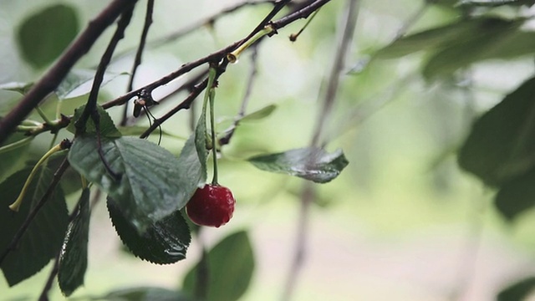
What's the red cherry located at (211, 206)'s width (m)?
~0.019 metres
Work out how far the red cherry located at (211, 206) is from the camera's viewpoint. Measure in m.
~0.348 metres
